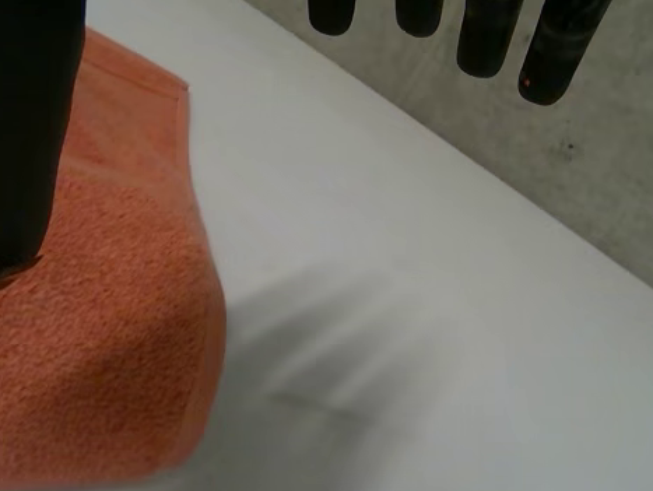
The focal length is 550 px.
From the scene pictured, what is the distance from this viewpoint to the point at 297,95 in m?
0.563

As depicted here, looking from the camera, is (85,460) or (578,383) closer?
(85,460)

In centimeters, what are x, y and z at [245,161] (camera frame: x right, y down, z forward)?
(-5.8, -6.1, 39.4)

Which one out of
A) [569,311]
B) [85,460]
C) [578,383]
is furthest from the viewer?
[569,311]

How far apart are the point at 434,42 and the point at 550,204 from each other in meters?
0.245

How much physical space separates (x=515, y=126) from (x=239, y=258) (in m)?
0.472

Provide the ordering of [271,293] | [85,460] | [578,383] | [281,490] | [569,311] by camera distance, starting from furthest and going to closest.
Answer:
[569,311] > [578,383] > [271,293] > [281,490] > [85,460]

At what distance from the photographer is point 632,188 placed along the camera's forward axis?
2.001 ft

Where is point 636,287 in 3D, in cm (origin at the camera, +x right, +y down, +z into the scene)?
(33.3, 4.5, 59.9)

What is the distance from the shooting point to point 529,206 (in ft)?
2.139

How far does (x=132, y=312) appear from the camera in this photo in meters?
0.184

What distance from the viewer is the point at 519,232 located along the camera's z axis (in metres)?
0.551

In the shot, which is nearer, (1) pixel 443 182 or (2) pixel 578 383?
(2) pixel 578 383

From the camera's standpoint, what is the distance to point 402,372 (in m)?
0.293

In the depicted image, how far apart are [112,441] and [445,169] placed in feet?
1.640

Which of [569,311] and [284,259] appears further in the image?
[569,311]

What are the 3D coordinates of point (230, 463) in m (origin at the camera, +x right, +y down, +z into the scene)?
(-0.036, 0.081, 0.205)

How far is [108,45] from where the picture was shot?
0.413 m

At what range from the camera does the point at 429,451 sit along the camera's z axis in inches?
10.17

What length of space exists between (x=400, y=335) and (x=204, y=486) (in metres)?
0.154

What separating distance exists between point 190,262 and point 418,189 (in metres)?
0.341

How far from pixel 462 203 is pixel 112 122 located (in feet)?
1.099

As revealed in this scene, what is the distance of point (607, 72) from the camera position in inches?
23.42
